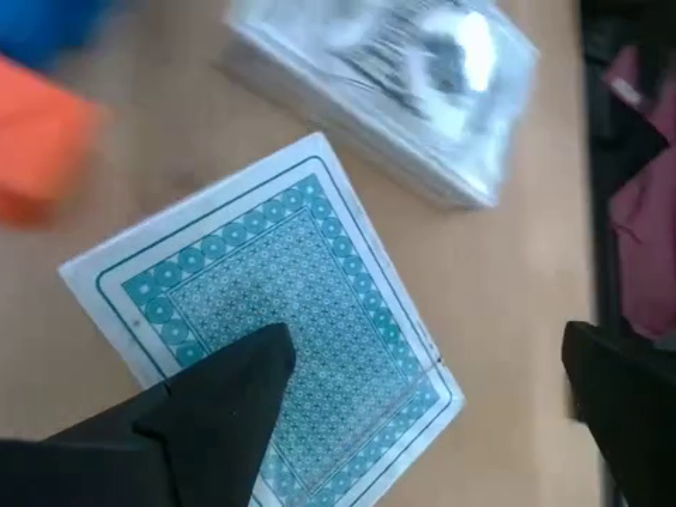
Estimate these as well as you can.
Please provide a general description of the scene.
A patterned playing card lies on a light brown, wood-like surface, near a shiny wrapped box. Blurred orange and blue objects appear at the upper left, and dark reddish material is visible beyond the surface on the right. Two dark gripper fingers extend into the view from the lower corners.
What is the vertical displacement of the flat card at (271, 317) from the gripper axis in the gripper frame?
That's 0.008 m up, gripper frame.
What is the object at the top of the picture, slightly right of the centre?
It is a box-like item with a shiny, transparent-looking wrapping.
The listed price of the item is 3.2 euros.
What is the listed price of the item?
3.2 euros
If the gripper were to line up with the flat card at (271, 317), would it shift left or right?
Looks like left.
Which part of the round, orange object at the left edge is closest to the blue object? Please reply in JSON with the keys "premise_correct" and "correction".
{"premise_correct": false, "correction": "The orange object at the left edge is angular rather than round; its upper part is closest to the blue object."}
